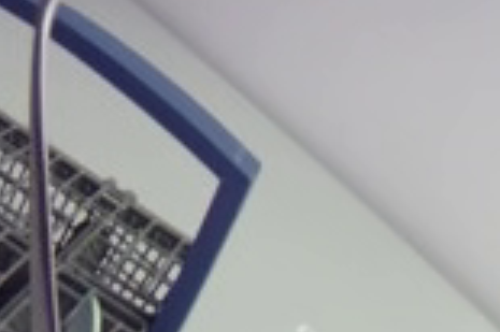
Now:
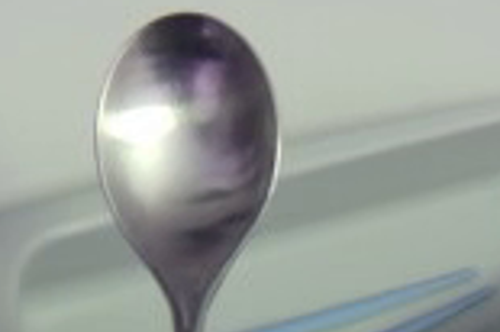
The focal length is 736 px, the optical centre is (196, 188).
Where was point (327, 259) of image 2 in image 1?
out of view
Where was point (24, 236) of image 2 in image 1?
out of view
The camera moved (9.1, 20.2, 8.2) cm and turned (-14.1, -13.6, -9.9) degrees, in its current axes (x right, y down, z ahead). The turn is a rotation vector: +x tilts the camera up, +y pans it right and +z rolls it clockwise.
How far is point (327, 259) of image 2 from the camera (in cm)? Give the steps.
Same point in image 1: out of view, so can't triangulate
Depth ≈ 26.6 cm
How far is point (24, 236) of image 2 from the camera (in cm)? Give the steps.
Same point in image 1: out of view, so can't triangulate
Depth ≈ 18.2 cm
